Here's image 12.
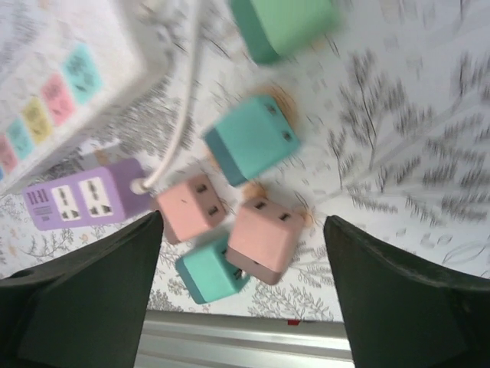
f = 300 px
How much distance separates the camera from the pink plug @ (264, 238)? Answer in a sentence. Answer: The distance from the camera to the pink plug @ (264, 238) is 187mm.
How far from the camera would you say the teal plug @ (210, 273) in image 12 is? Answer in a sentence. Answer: The teal plug @ (210, 273) in image 12 lies at roughly 219mm from the camera.
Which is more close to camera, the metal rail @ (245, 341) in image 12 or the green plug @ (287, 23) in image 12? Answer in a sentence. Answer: Weighing the metal rail @ (245, 341) in image 12 against the green plug @ (287, 23) in image 12 for camera distance, the nearer is the green plug.
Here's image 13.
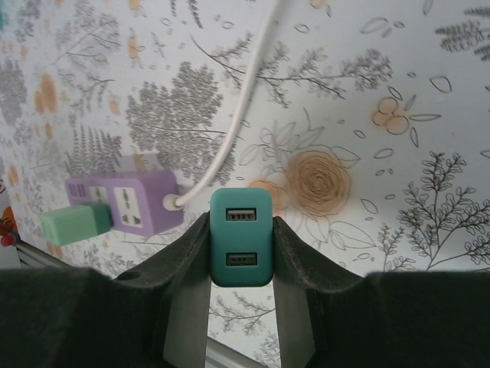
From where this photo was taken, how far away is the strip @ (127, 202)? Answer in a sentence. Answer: The range from the camera to the strip @ (127, 202) is 249mm.
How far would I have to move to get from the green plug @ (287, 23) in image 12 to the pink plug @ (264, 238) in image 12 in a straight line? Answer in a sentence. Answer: The straight-line distance between the green plug @ (287, 23) in image 12 and the pink plug @ (264, 238) in image 12 is 120mm.
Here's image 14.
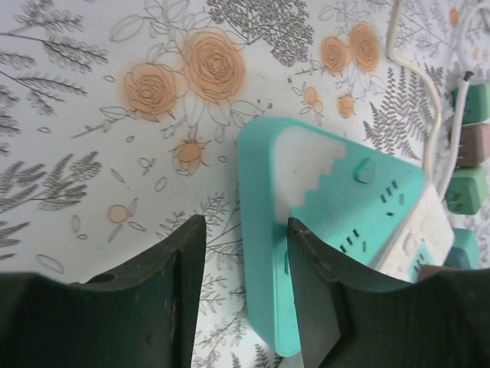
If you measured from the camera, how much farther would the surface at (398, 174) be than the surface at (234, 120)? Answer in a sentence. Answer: Relative to the camera, the surface at (398, 174) is deeper than the surface at (234, 120) by 32mm.
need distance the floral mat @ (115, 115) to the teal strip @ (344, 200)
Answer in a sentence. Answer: The 3D distance between the floral mat @ (115, 115) and the teal strip @ (344, 200) comes to 134mm.
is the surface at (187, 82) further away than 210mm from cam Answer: Nope.
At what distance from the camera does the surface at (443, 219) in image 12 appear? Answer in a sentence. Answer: Relative to the camera, the surface at (443, 219) in image 12 sits at a depth of 160mm.
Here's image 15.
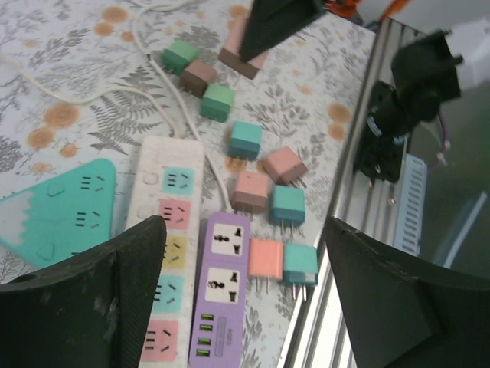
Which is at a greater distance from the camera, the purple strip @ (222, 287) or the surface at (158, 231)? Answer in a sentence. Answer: Between the purple strip @ (222, 287) and the surface at (158, 231), the one lying at greater depth is the purple strip @ (222, 287).
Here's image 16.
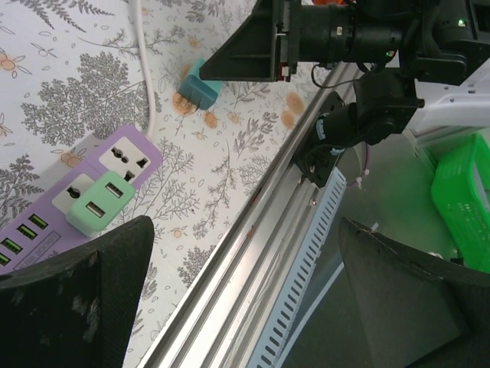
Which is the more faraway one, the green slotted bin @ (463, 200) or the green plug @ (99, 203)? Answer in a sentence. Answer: Seen from the camera, of the green slotted bin @ (463, 200) and the green plug @ (99, 203) the further one is the green slotted bin.
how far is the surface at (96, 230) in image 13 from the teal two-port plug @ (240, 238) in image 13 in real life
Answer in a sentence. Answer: The distance separating the teal two-port plug @ (240, 238) in image 13 and the surface at (96, 230) in image 13 is roughly 193mm.
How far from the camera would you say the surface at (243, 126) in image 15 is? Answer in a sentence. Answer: The surface at (243, 126) in image 15 lies at roughly 411mm from the camera.
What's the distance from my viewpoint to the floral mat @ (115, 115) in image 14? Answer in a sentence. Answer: Along the camera's viewing axis, the floral mat @ (115, 115) in image 14 is 145mm out.
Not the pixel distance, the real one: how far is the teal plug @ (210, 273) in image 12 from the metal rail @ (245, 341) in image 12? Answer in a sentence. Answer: The distance of the teal plug @ (210, 273) in image 12 from the metal rail @ (245, 341) in image 12 is about 88mm.
